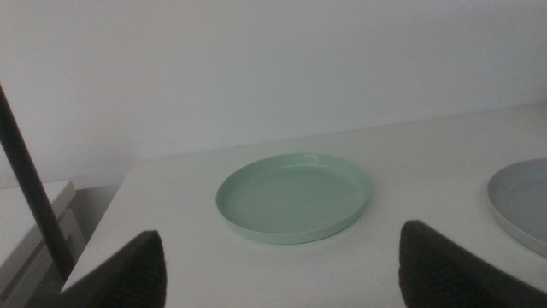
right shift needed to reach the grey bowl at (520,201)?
Yes
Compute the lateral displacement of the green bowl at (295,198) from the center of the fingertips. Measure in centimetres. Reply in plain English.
Measured left/right from the fingertips, the green bowl at (295,198) sits 2.2 centimeters to the right.
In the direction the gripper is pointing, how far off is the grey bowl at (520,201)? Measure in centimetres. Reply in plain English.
In the gripper's forward direction, the gap from the tips to the grey bowl at (520,201) measures 25.0 centimeters.
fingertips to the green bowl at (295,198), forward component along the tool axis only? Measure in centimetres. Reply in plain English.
The axial distance from the jaws to the green bowl at (295,198) is 31.3 centimeters.
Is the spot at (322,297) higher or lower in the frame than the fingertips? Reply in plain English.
The spot at (322,297) is lower in the frame.
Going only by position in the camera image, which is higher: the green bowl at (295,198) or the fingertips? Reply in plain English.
The green bowl at (295,198) is higher in the camera image.
